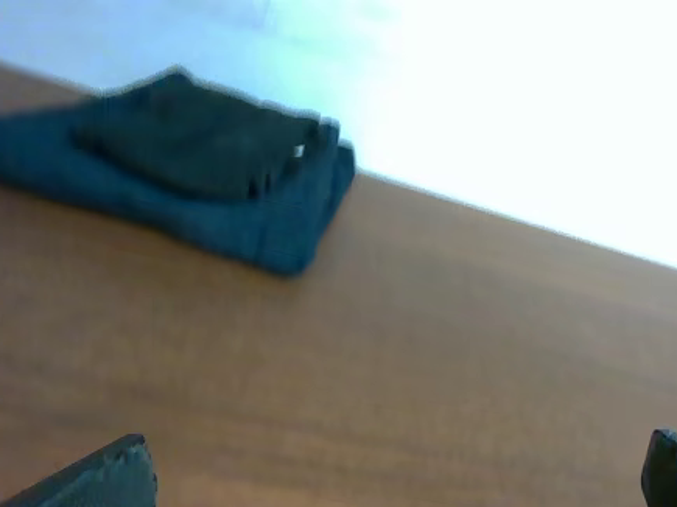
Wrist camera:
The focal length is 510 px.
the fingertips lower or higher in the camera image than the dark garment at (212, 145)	Lower.
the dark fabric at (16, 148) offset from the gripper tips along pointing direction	29.3 centimeters.
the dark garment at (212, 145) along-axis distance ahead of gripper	34.0 centimeters.
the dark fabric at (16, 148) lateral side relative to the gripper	Left.
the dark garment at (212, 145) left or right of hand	Left.
